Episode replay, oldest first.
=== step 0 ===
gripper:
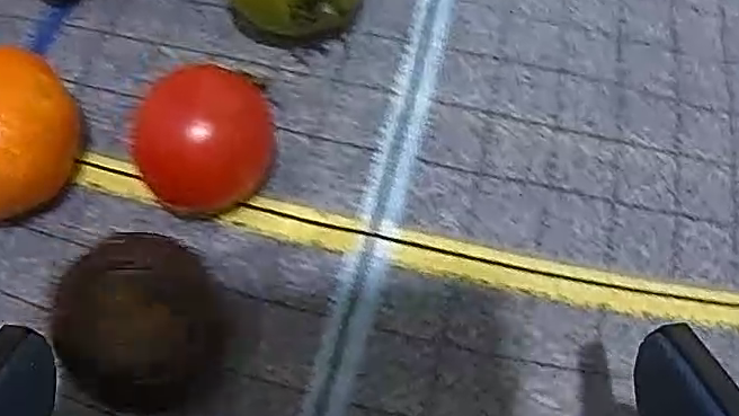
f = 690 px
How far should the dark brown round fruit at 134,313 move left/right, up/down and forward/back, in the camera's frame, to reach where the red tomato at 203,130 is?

Right by 1.0 cm, up by 3.4 cm and forward by 1.7 cm

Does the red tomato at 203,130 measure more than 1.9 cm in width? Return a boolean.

True

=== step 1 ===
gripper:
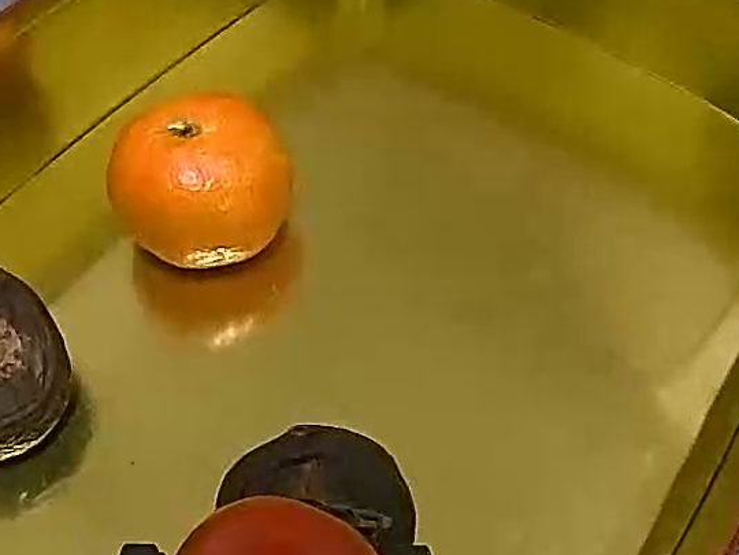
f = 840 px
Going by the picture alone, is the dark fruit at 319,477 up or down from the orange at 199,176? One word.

Down

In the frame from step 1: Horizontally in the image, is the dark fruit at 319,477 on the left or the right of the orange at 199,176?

Right

